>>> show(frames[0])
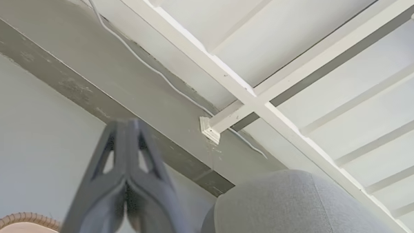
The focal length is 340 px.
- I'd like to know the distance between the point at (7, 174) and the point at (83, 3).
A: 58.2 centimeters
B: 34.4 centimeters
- A
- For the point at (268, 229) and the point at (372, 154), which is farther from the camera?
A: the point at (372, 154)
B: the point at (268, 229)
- A
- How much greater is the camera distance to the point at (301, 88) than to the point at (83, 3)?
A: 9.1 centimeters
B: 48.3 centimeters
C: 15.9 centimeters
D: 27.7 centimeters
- D
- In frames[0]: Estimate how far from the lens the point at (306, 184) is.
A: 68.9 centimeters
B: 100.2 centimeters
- A
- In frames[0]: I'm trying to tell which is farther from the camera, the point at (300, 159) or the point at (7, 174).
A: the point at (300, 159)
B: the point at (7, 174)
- A
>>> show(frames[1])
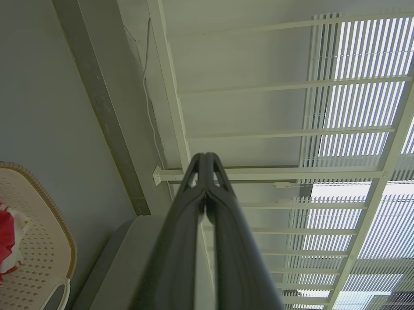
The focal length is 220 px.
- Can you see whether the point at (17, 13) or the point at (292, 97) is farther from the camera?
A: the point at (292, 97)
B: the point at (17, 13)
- A
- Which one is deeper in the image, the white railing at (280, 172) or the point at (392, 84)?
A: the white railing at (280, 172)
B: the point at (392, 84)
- A
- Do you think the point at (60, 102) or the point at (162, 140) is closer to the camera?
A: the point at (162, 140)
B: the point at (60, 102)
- B
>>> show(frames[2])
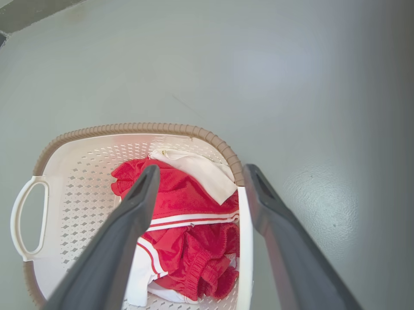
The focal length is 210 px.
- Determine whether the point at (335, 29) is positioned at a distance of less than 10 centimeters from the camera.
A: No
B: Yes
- A
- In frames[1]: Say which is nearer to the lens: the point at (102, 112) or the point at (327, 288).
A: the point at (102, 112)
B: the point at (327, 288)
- A
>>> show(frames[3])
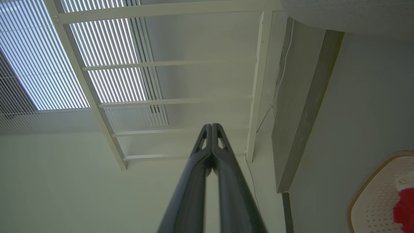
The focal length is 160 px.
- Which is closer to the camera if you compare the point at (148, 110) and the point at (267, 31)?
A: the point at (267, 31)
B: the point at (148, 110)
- A
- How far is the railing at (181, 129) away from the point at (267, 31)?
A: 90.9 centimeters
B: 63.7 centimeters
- B
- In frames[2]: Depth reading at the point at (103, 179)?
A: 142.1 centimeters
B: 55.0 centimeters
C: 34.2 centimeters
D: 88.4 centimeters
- C
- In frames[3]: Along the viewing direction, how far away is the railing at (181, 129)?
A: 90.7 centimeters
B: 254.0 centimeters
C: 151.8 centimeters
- A
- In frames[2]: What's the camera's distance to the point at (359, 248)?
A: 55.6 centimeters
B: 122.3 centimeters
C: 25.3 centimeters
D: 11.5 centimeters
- C
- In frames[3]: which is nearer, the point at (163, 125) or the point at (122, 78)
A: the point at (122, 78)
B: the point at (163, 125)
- A
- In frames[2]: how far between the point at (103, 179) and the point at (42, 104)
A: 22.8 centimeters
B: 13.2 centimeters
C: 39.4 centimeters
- C
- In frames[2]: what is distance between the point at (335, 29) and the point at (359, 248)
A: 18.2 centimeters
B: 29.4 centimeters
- B
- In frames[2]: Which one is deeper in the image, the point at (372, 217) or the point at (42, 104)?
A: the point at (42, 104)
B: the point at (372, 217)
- A
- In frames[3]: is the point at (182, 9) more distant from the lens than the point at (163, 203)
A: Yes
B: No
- B
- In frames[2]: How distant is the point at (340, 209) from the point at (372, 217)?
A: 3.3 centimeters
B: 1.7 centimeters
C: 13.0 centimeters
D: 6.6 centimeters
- A
